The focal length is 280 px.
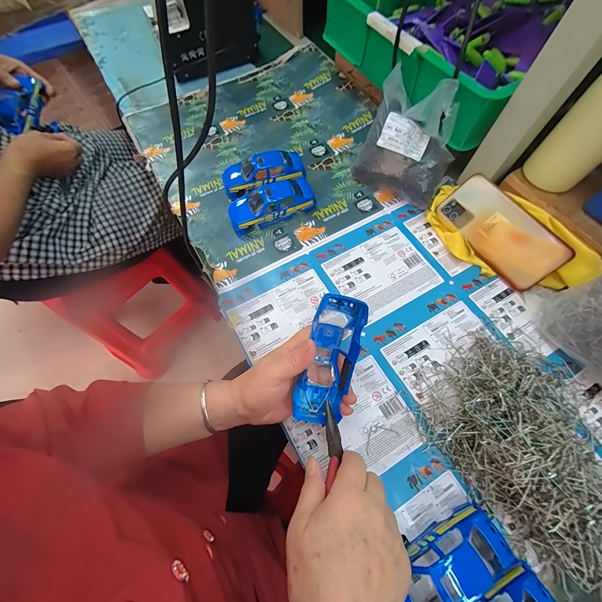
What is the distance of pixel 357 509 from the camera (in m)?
0.200

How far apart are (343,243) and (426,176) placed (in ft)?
0.492

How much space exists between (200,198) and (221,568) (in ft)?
1.519

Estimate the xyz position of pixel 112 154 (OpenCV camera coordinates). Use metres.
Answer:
(-0.489, -0.381, 0.727)

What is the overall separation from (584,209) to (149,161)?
650mm

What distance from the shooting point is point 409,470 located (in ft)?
0.972

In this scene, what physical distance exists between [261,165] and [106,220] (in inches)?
13.76

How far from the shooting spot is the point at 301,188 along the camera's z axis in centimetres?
41.8

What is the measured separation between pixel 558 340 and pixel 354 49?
526 millimetres

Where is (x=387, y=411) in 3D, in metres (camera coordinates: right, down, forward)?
(0.099, 0.126, 0.319)

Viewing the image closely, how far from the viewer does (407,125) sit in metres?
0.400

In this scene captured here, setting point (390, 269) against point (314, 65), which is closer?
point (390, 269)

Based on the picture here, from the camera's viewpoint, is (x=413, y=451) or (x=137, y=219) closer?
(x=413, y=451)

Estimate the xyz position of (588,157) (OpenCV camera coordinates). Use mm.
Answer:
(337, -168, 327)

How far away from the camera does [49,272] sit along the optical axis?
52.2 centimetres

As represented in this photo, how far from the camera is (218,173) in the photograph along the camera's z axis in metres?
0.472

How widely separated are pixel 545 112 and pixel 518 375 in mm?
292

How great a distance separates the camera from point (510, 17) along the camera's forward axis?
1.361ft

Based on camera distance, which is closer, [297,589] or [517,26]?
[297,589]

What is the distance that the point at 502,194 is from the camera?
15.05 inches

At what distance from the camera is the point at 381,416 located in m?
0.317

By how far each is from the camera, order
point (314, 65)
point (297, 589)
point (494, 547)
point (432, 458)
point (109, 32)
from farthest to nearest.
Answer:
point (109, 32) > point (314, 65) > point (432, 458) > point (494, 547) > point (297, 589)

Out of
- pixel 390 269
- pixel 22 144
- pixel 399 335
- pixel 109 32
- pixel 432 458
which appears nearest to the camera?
pixel 432 458
